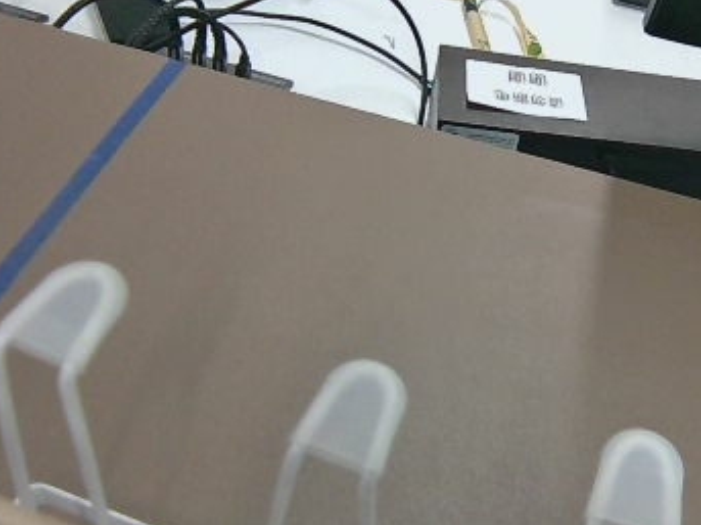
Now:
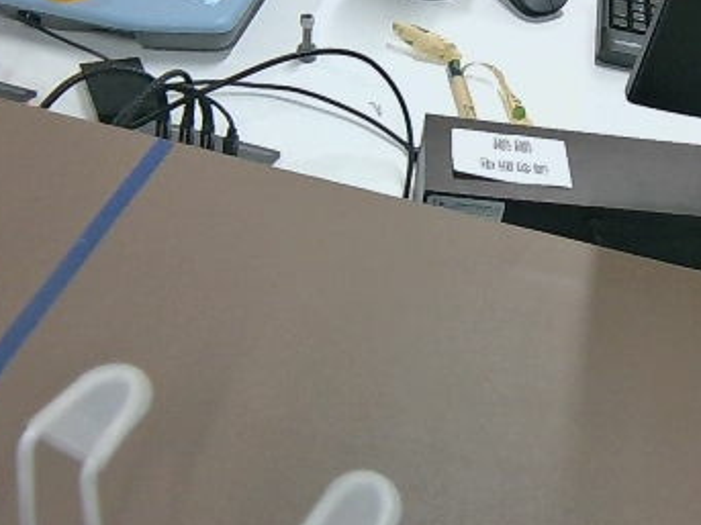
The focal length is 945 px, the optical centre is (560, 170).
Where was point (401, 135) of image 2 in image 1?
[415, 68]
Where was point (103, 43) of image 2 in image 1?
out of view
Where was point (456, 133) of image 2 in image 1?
[471, 64]
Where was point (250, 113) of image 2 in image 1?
[264, 44]
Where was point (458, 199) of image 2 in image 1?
[472, 129]
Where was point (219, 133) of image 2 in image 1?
[232, 60]
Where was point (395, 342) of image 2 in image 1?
[407, 264]
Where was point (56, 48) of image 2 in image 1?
out of view
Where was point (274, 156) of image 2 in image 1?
[287, 84]
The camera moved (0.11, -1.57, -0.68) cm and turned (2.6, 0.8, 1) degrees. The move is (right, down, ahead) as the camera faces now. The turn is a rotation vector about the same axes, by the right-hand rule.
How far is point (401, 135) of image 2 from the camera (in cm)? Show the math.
In image 1: (415, 68)
Lens distortion: small
Without the rotation = (415, 68) rotated by (-2.6, -0.8, -1) degrees = (401, 114)
Disparity in y = 114 − 135 = -21 px
Pixels from centre = 114 − 170 = -56 px
Depth = (focal length × move down − pixels from centre × move ahead) ÷ disparity = (945 × (-1.57) − (-56) × (-0.68)) ÷ (-21) = (-1483.65 − 38.08) ÷ (-21) = -1521.73 ÷ (-21) = 72.5 cm
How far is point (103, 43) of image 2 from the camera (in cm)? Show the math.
In image 1: out of view, so can't triangulate
Estimated depth ≈ 73.3 cm
